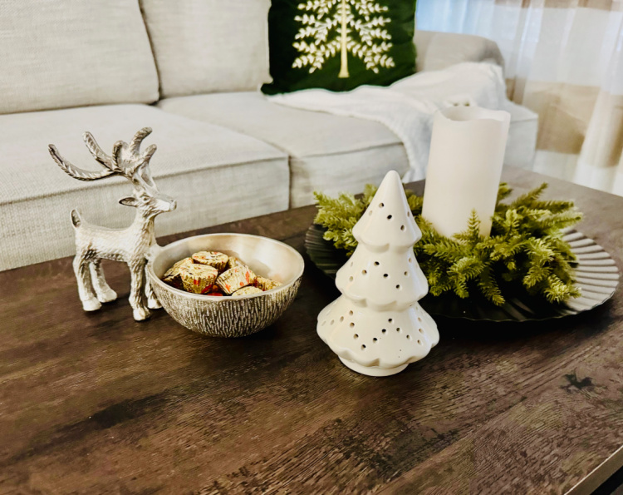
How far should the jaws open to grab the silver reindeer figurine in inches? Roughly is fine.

approximately 4 inches

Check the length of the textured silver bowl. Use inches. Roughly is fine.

approximately 6 inches

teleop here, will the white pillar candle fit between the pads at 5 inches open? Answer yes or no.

yes

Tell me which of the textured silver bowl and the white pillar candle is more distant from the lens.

the white pillar candle

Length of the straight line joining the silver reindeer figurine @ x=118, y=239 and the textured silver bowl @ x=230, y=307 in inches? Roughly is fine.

approximately 6 inches

